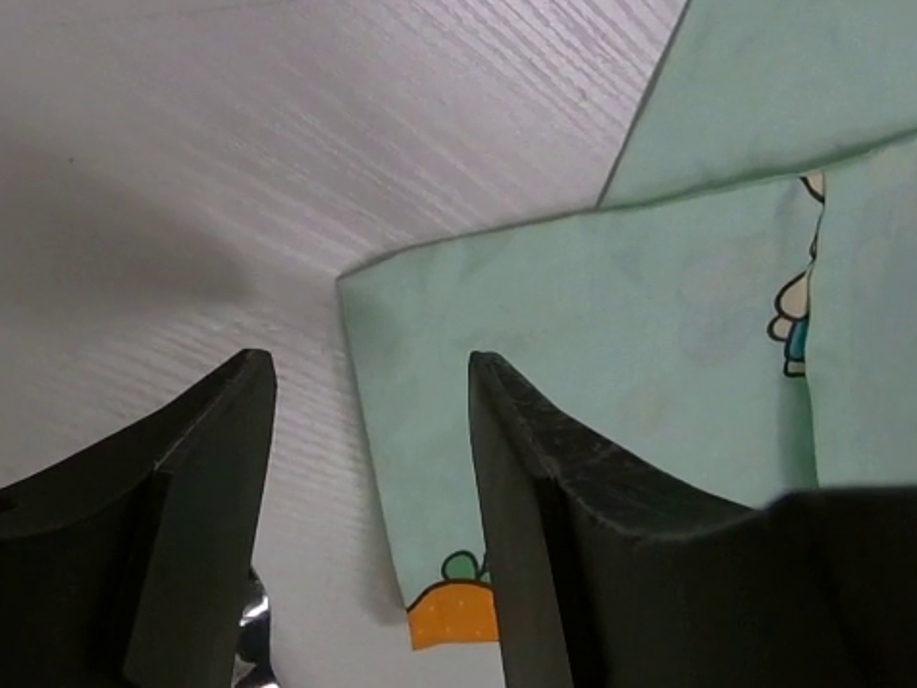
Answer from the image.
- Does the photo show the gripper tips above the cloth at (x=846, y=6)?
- No.
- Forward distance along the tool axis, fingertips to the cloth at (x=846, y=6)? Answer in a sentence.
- In the pointing direction, the distance still to close between the jaws and the cloth at (x=846, y=6) is 0.082 metres.
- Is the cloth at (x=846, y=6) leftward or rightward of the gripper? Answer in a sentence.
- Horizontally, the cloth at (x=846, y=6) is offset from the gripper to the right.
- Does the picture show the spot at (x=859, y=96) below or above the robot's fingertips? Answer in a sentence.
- In the picture, the spot at (x=859, y=96) is above the robot's fingertips.
